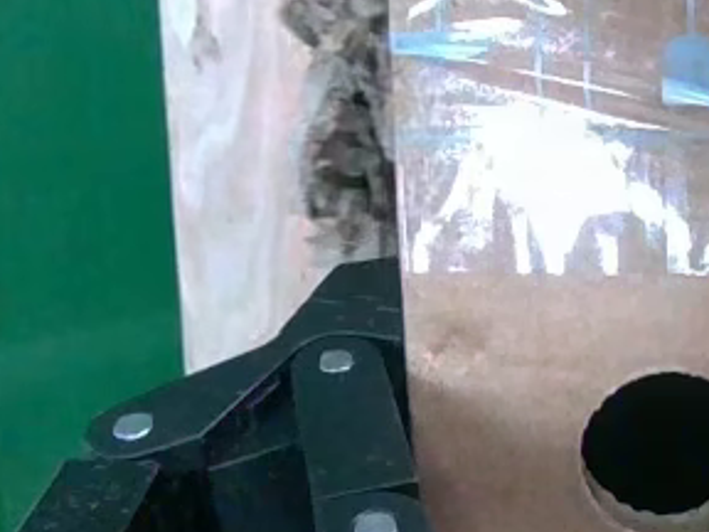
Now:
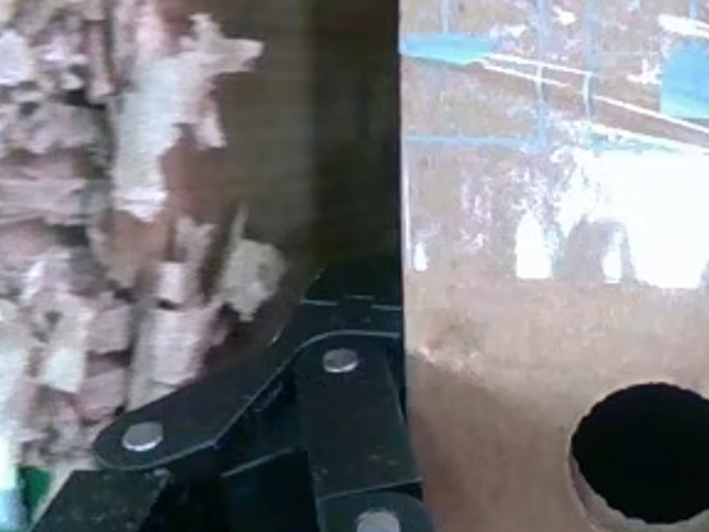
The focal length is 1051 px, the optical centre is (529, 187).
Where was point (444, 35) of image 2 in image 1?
moved
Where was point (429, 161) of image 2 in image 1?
moved
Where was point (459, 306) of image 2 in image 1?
moved
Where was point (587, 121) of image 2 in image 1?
moved
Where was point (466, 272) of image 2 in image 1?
moved
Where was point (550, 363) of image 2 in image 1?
moved
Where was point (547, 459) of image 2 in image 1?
moved
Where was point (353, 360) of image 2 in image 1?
on the gripper
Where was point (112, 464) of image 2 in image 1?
on the gripper
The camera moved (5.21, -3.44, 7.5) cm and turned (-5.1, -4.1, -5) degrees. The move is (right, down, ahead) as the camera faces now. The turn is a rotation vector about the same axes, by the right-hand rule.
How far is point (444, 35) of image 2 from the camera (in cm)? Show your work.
In image 1: it moved, so can't triangulate
Estimated depth: about 12.0 cm
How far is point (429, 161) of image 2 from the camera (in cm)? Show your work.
In image 1: it moved, so can't triangulate
Estimated depth: about 12.2 cm
